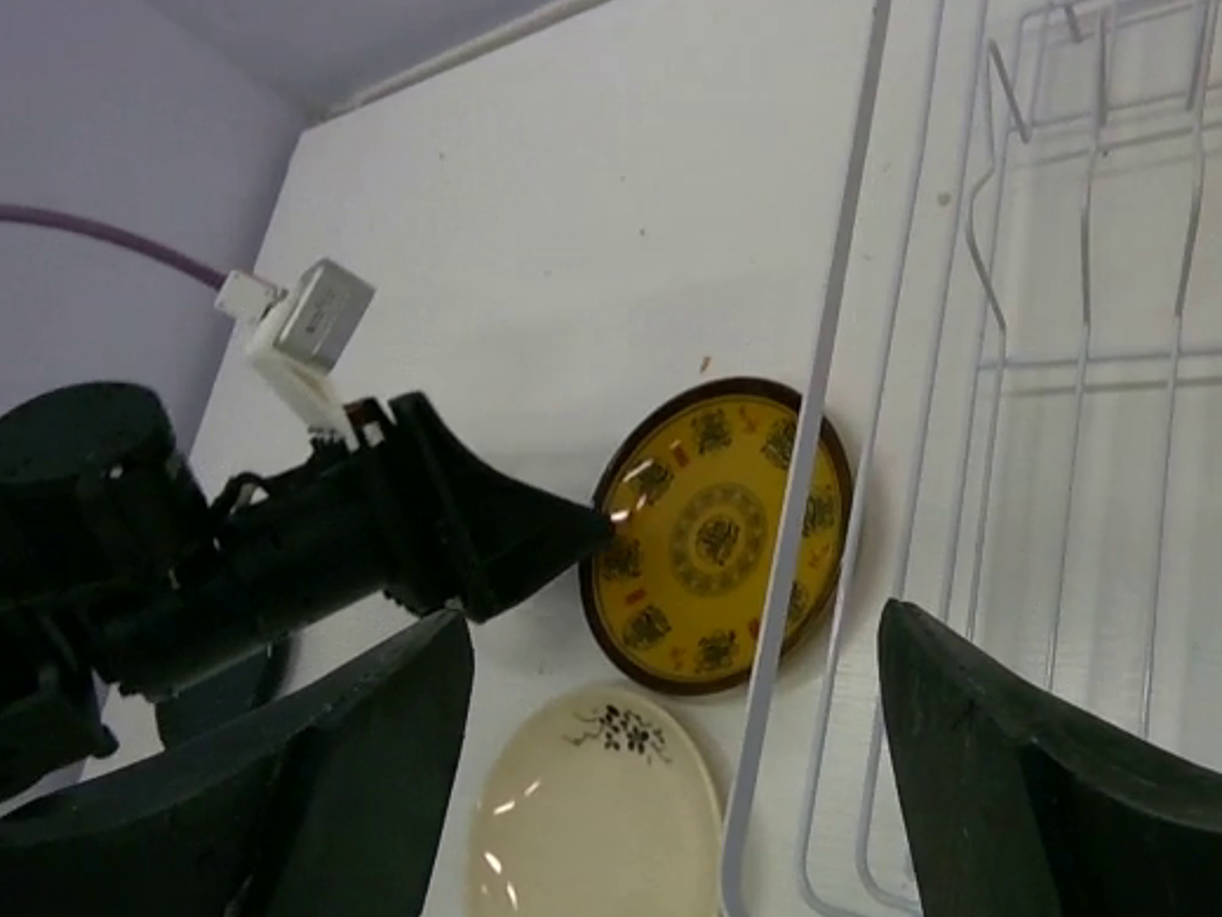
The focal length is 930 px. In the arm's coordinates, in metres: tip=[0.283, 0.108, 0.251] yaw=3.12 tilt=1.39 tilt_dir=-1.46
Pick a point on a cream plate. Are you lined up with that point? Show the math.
Cream plate: pixel (595, 838)
Where the gripper would land if lowered straight down: (1077, 804)
Offset right in the image ≈ -0.213 m
Offset up in the image ≈ 0.005 m (as if seen from straight overhead; perspective puts the point's pixel below the landing spot)
Image right, in the arm's axes = (cos(yaw), sin(yaw)) = (cos(3.12), sin(3.12)) = (-1.000, 0.022)
Image up, in the arm's axes = (-sin(yaw), cos(yaw)) = (-0.022, -1.000)
Move = offset right * image right + offset up * image up = -0.213 * (-1.000, 0.022) + 0.005 * (-0.022, -1.000) = (0.213, -0.010) m
New position = tip + move = (0.283, 0.108) + (0.213, -0.010) = (0.496, 0.098) m
Length of the move = sqrt(0.213^2 + (-0.010)^2) = 0.213 m
Lined up (within 0.02 m)? 0.213 >= 0.02, so no
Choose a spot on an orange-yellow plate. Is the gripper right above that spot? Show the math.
Orange-yellow plate: pixel (694, 483)
Where the gripper would land if lowered straight down: (1077, 804)
Offset right in the image ≈ -0.150 m
Offset up in the image ≈ 0.164 m
Image right, in the arm's axes = (cos(yaw), sin(yaw)) = (cos(3.12), sin(3.12)) = (-1.000, 0.022)
Image up, in the arm's axes = (-sin(yaw), cos(yaw)) = (-0.022, -1.000)
Move = offset right * image right + offset up * image up = -0.150 * (-1.000, 0.022) + 0.164 * (-0.022, -1.000) = (0.146, -0.167) m
New position = tip + move = (0.283, 0.108) + (0.146, -0.167) = (0.429, -0.059) m
Length of the move = sqrt(0.146^2 + (-0.167)^2) = 0.222 m
Lined up (within 0.02 m)? 0.222 >= 0.02, so no
